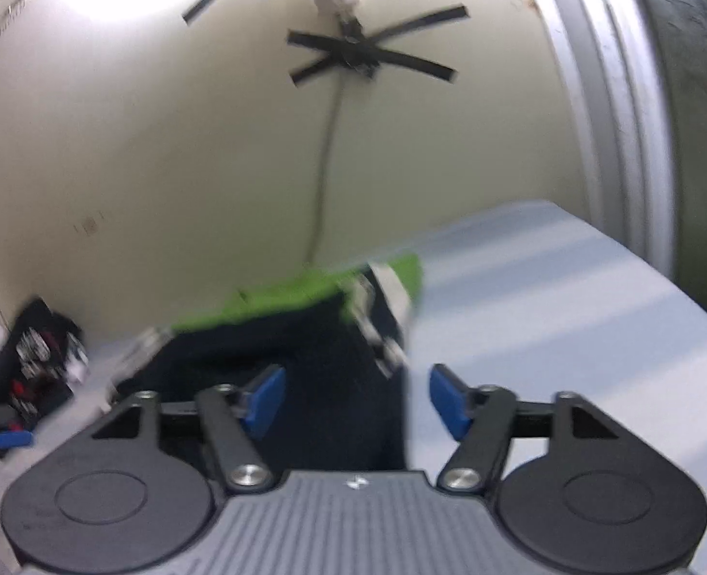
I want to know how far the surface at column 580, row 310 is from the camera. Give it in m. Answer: 0.194 metres
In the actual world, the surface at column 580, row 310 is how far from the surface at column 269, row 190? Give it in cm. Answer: 37.3 centimetres
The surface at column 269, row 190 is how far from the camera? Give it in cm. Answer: 43.2 centimetres
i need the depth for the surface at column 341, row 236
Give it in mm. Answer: 453 millimetres
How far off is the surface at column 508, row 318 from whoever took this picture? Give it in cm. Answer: 22.5 centimetres
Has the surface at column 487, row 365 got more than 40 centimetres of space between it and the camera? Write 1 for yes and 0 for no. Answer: 0
